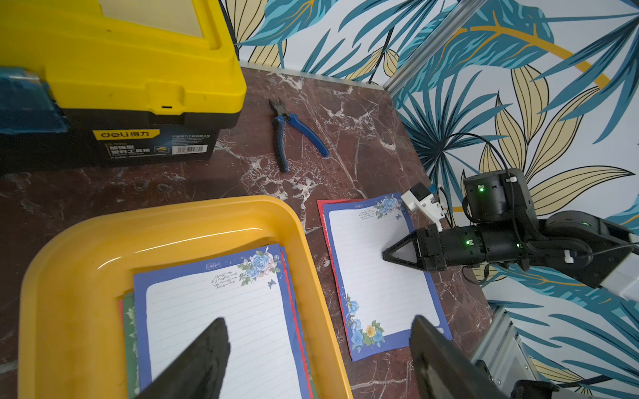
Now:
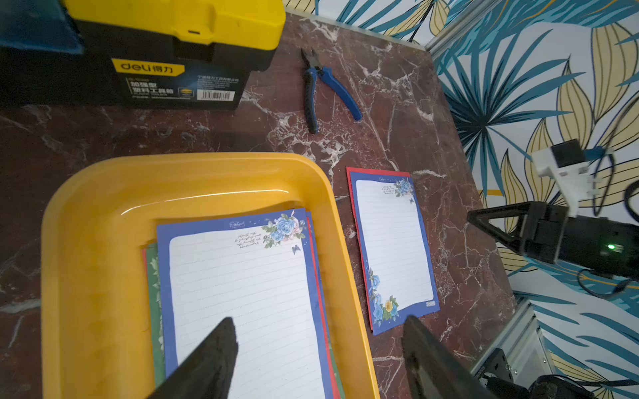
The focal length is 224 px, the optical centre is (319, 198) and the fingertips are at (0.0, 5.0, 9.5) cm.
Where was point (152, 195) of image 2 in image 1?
[129, 246]
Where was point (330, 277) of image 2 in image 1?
[305, 308]
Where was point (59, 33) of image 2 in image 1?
[47, 118]
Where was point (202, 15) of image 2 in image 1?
[173, 94]
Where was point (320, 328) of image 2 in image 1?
[299, 359]
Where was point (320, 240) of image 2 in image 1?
[294, 272]
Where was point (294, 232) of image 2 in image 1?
[269, 267]
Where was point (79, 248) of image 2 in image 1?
[55, 306]
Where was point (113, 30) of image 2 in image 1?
[95, 112]
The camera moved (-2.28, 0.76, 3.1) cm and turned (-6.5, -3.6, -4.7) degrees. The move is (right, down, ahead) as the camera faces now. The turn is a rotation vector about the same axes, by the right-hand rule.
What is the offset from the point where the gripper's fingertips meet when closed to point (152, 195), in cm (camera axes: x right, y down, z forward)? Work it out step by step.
Match in image 1: (129, 246)
Lens distortion: small
Corrected for the turn = (129, 246) rotated by (6.5, 3.6, 4.7) degrees = (152, 204)
Shift in y = 204 - 195 = 9 px, too small to triangulate
Depth by eye ~ 23.2 cm
Right of the camera = (x - centre x) * depth / focal length = (152 - 319) * 23.2 / 224 = -17.3 cm
Down from the camera = (y - centre y) * depth / focal length = (195 - 198) * 23.2 / 224 = -0.3 cm
From the fingertips = (right, down, depth) - fingertips = (-17.3, -0.3, 23.2) - (0.0, 5.0, 9.5) = (-17.3, -5.3, 13.7) cm
Between the fingers? no
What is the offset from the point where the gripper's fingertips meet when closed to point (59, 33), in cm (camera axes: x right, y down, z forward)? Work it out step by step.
Match in image 1: (47, 118)
Lens distortion: small, but non-square pixels can throw off triangulation
Depth by eye ~ 14.5 cm
Right of the camera ~ -16.9 cm
Down from the camera ~ -10.1 cm
From the fingertips = (right, down, depth) - fingertips = (-16.9, -10.1, 14.5) - (0.0, 5.0, 9.5) = (-16.9, -15.1, 5.0) cm
Between the fingers? no
